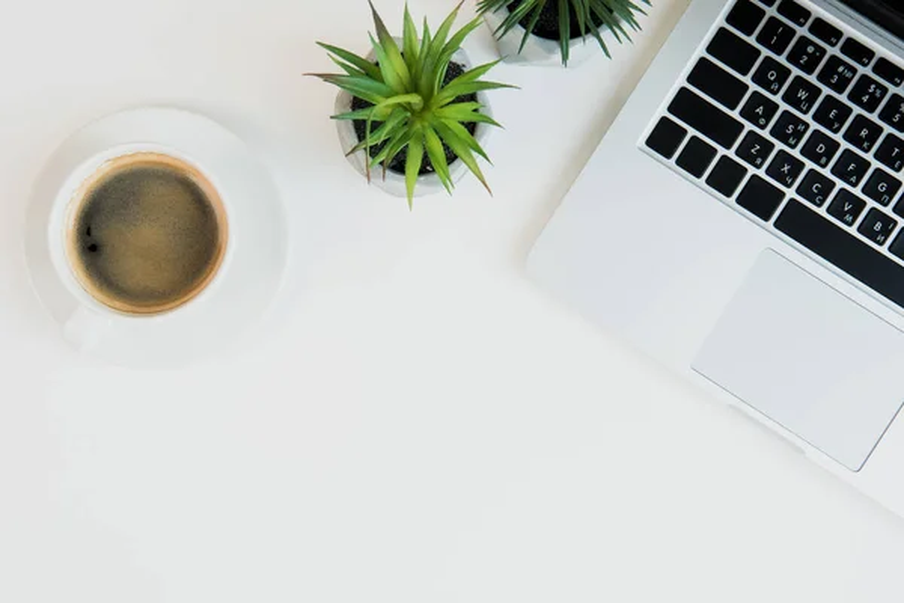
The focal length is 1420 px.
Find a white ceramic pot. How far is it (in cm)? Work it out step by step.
Location: (397, 177)
Endpoints: (348, 157), (491, 128)
Size in the image = √((491 − 348)² + (157 − 128)²) = 146 px
Real size ≈ 7.3 cm
Distance = focal length × real size ÷ size in the image = 1420 × 7.3 ÷ 146 = 71.0 cm
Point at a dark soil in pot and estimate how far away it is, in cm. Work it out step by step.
Location: (404, 153)
Endpoints: (371, 146), (476, 100)
Size in the image = √((476 − 371)² + (146 − 100)²) = 115 px
Real size ≈ 5.8 cm
Distance = focal length × real size ÷ size in the image = 1420 × 5.8 ÷ 115 = 71.6 cm
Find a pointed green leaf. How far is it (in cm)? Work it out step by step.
Location: (359, 86)
Endpoints: (311, 74), (390, 95)
Size in the image = √((390 − 311)² + (95 − 74)²) = 82 px
Real size ≈ 3.8 cm
Distance = focal length × real size ÷ size in the image = 1420 × 3.8 ÷ 82 = 65.8 cm
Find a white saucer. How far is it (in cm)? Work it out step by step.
Location: (246, 240)
Endpoints: (107, 119), (228, 345)
Size in the image = √((228 − 107)² + (345 − 119)²) = 256 px
Real size ≈ 13.5 cm
Distance = focal length × real size ÷ size in the image = 1420 × 13.5 ÷ 256 = 74.9 cm
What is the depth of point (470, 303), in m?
0.777
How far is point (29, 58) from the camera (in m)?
0.754
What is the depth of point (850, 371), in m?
0.760
